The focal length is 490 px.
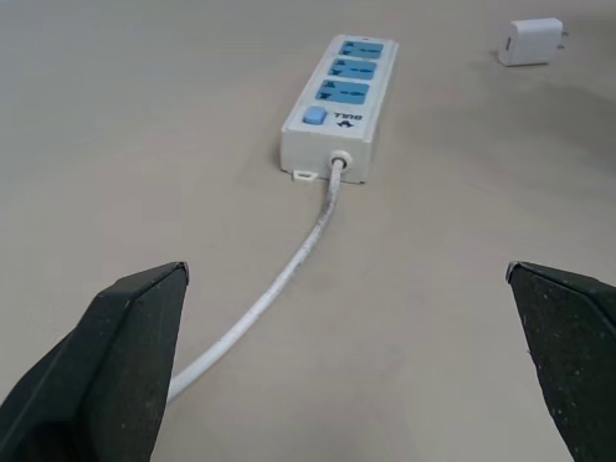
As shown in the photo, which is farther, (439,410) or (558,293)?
(439,410)

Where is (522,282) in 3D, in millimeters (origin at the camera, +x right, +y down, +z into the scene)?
(43, 10, 99)

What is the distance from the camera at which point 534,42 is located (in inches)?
17.63

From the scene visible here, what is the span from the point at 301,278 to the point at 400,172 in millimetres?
122

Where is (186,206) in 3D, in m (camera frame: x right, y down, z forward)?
(-0.074, -0.015, 0.300)

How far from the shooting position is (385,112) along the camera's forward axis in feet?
1.298

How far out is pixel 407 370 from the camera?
21.2 cm

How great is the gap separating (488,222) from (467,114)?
5.34 inches

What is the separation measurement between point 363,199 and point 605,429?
9.46 inches

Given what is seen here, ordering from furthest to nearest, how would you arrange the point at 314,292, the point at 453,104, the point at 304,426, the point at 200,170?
the point at 453,104 > the point at 200,170 > the point at 314,292 > the point at 304,426

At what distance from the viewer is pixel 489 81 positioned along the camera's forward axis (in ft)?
1.450

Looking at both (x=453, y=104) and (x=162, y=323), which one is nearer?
(x=162, y=323)

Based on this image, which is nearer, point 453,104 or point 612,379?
point 612,379

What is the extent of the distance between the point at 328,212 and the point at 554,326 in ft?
0.663

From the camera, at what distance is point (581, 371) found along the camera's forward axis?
77 millimetres

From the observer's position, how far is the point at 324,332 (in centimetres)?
22.5

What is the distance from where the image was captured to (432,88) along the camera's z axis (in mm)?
427

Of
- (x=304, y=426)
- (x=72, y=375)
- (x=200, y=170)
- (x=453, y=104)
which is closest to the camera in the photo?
(x=72, y=375)

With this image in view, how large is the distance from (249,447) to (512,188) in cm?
23.4

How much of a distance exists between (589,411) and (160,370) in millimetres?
70

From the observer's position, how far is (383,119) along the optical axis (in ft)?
1.263

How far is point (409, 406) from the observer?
198mm

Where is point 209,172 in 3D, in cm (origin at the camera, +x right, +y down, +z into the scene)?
(-6.6, -3.9, 32.9)
